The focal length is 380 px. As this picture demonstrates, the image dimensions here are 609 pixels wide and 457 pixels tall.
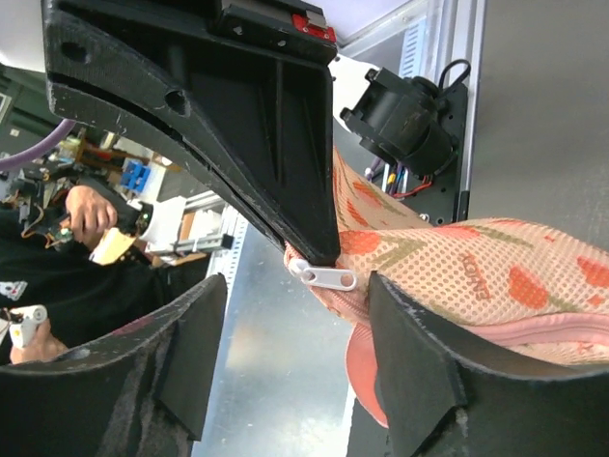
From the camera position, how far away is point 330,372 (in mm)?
496

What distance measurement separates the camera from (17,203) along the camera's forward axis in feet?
2.465

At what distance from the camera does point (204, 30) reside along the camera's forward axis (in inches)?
5.05

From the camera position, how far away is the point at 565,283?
0.551 feet

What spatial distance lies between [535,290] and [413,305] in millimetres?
87

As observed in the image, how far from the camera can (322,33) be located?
0.484 ft

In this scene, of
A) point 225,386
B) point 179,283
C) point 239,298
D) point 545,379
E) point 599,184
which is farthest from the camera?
point 179,283

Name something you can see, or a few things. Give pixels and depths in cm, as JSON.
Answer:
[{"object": "peach bag", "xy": [480, 263], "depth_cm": 15.9}]

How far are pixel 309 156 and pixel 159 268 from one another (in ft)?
3.493

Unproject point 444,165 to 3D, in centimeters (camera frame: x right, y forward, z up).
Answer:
(16.6, 44.7, 7.4)

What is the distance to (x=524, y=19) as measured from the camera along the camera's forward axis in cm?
44.9

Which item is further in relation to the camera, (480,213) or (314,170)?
(480,213)

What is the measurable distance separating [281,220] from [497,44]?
468mm

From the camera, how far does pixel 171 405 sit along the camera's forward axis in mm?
84

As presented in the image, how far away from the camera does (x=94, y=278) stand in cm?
97.3

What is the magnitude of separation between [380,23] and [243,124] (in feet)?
2.055

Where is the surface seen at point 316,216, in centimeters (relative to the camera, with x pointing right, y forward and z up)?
(0.5, 14.9, 0.5)

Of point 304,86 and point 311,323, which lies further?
point 311,323
